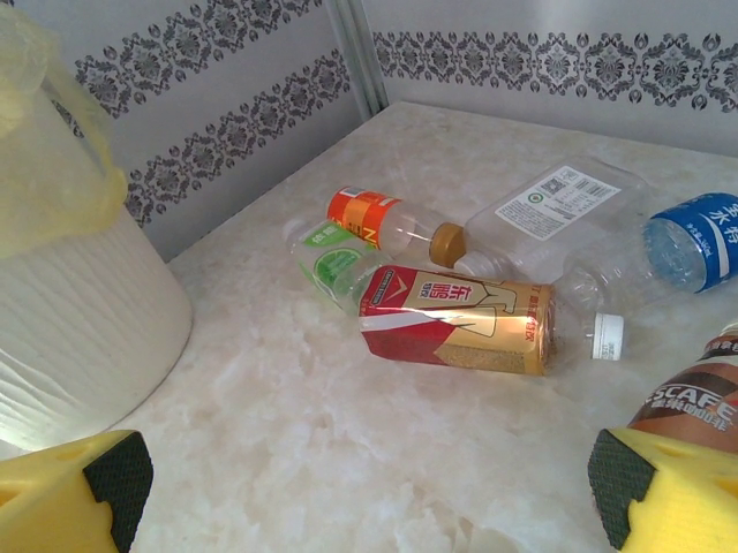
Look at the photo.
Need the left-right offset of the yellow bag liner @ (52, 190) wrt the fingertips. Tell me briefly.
Something like 22.6 centimeters to the left.
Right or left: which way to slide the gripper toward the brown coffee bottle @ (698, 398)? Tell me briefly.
Right, that's it.
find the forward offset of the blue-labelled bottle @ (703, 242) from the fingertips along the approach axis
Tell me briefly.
I'd say 21.3 centimeters.
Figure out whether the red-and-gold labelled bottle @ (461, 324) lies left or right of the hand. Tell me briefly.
For the red-and-gold labelled bottle @ (461, 324), it's right.
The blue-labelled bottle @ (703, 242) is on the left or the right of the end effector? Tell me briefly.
Going by the photo, right.
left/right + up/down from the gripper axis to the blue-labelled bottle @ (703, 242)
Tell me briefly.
Shift 22.5 centimeters to the right and 3.5 centimeters down.
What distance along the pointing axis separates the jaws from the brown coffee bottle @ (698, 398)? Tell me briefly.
Roughly 11.5 centimeters.
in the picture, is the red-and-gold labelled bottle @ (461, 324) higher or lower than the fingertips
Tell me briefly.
In the picture, the red-and-gold labelled bottle @ (461, 324) appears higher than the fingertips.
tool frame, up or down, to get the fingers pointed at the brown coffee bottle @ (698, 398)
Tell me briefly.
It's down.
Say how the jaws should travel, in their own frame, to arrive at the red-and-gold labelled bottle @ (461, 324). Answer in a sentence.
The gripper should go 6.4 centimeters to the right, 9.0 centimeters down and 20.0 centimeters forward.
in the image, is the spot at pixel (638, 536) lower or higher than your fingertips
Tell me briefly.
The spot at pixel (638, 536) is lower in the image.
